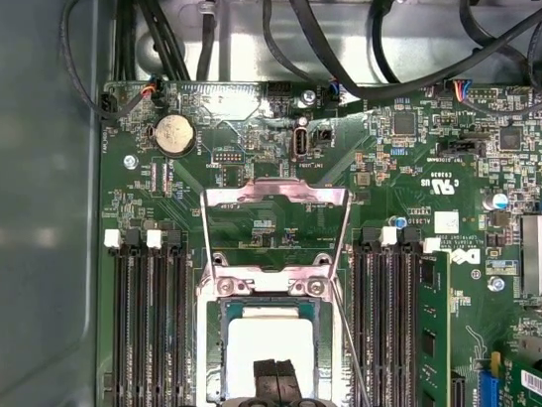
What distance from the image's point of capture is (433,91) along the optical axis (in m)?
0.22

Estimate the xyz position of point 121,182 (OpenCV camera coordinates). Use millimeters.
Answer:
(-79, -11, 205)

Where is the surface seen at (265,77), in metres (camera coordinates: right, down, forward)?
(-0.004, -0.072, 0.227)

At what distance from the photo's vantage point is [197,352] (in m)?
0.20

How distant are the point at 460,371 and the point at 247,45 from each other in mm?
214

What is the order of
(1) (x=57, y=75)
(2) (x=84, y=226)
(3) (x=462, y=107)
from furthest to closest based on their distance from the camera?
(3) (x=462, y=107) > (2) (x=84, y=226) > (1) (x=57, y=75)

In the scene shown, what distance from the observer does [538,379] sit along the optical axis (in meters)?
0.17

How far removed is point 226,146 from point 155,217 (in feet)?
0.17

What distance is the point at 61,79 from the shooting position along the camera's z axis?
170 mm

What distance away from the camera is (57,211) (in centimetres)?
16.6

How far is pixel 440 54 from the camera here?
0.768 ft

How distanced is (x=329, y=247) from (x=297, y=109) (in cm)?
7.5

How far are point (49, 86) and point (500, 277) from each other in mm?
238

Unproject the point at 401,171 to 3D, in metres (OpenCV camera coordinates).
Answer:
(0.070, -0.017, 0.215)

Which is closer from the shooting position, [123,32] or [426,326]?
[426,326]

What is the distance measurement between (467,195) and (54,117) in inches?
8.14

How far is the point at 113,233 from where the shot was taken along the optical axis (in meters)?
0.19

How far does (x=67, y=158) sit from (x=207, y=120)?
0.238 feet

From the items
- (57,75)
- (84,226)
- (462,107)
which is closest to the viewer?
(57,75)

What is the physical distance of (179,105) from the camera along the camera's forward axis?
210mm

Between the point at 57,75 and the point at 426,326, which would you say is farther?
the point at 426,326

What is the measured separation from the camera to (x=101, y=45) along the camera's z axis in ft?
0.69

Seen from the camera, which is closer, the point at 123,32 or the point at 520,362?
the point at 520,362
